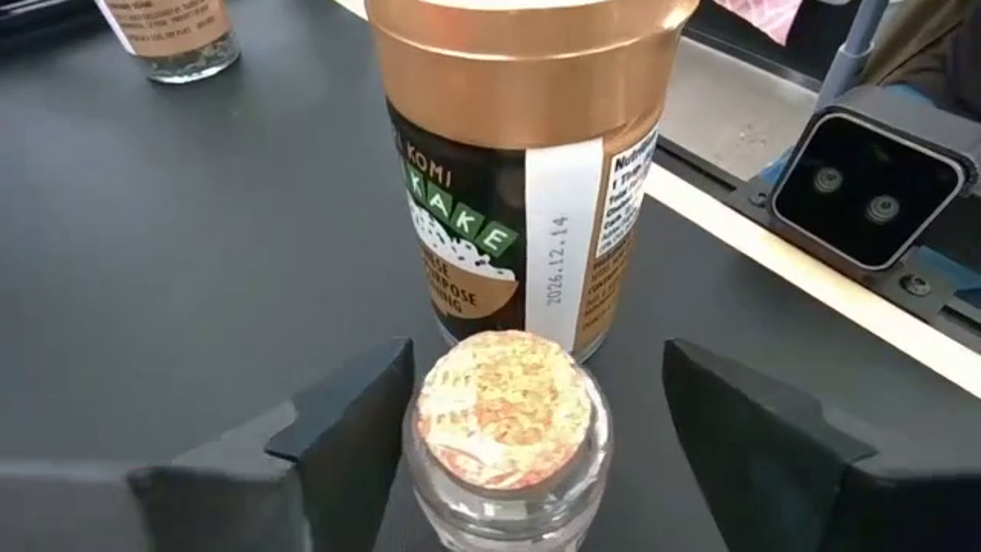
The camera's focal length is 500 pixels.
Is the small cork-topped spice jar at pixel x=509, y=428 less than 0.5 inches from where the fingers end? no
